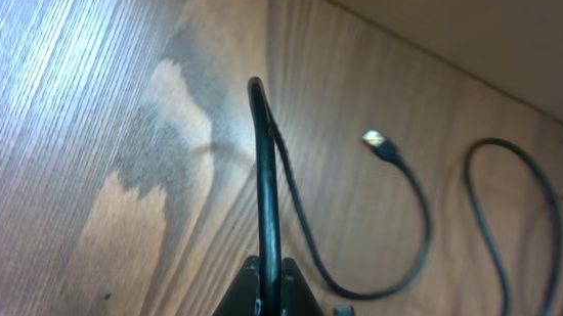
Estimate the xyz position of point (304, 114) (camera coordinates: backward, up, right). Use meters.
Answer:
(-0.291, 0.038, 0.020)

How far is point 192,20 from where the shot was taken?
10.80 inches

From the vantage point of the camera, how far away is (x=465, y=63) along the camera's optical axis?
327 mm

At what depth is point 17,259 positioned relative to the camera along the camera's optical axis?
0.22m

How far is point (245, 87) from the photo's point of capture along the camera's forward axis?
279mm

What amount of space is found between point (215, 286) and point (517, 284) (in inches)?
11.75

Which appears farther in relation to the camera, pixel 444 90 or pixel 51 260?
pixel 444 90

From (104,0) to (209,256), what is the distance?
21.7 centimetres

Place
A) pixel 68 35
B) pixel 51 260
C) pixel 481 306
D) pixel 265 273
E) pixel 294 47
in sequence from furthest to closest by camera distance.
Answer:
pixel 481 306 → pixel 294 47 → pixel 68 35 → pixel 51 260 → pixel 265 273

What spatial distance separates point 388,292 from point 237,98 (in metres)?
0.21

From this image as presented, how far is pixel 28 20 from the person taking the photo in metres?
0.24

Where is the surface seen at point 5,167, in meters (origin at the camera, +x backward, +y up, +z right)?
(-0.223, -0.006, -0.192)

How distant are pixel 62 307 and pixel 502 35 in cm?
39.6

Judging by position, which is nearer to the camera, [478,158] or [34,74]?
[34,74]

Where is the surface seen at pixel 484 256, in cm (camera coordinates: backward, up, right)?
(-32.6, -9.6, 19.8)

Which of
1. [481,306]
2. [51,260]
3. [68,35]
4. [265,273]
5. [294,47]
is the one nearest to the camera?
[265,273]

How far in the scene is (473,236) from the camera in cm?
32.5

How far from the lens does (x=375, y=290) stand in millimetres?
289

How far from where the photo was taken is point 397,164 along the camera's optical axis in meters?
0.31

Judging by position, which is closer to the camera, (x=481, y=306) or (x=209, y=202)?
(x=209, y=202)

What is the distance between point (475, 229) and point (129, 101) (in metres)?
0.34

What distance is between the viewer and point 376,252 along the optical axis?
0.964ft

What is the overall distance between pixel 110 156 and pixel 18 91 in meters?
0.08
